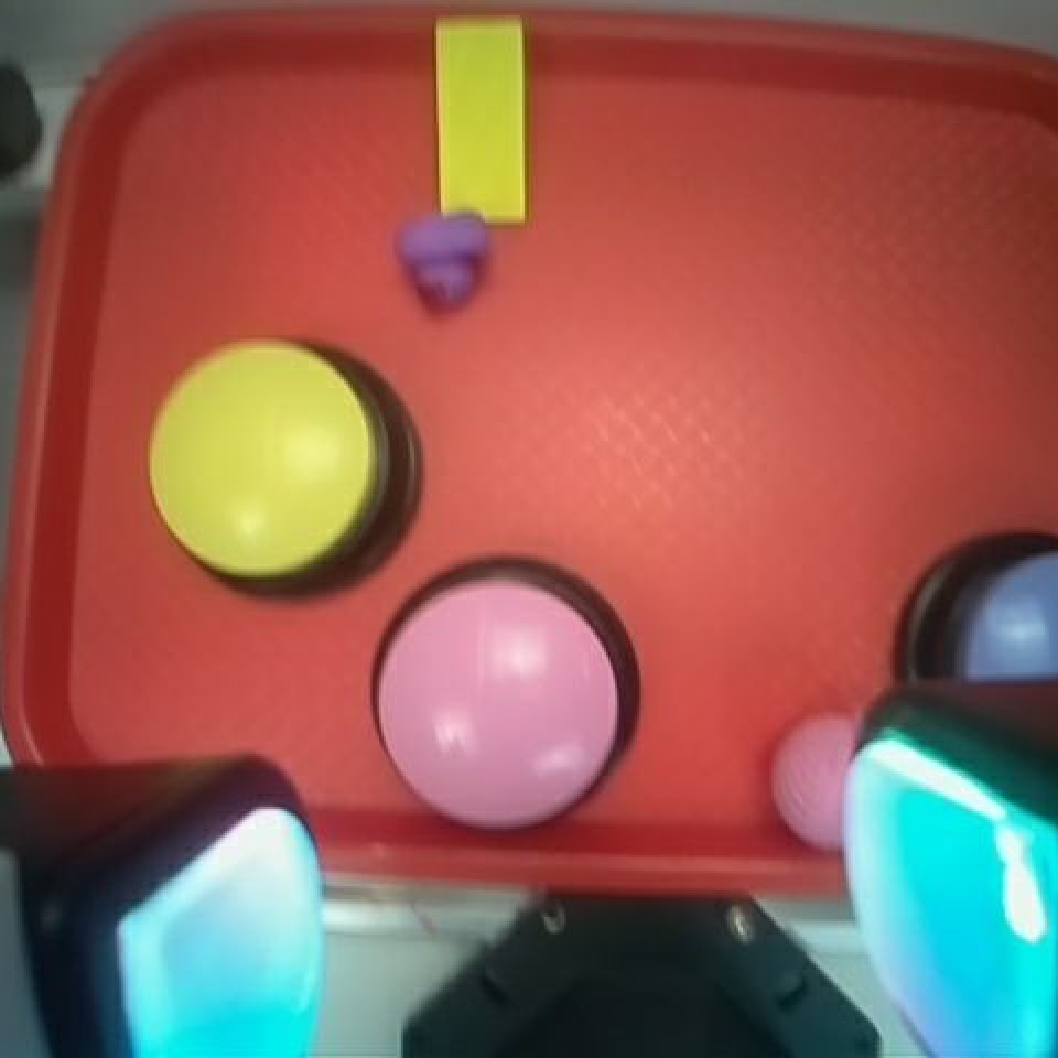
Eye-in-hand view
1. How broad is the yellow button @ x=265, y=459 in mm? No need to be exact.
68
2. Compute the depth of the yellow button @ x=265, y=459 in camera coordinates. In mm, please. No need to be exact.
209
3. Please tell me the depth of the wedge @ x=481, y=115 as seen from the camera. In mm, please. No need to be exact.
239
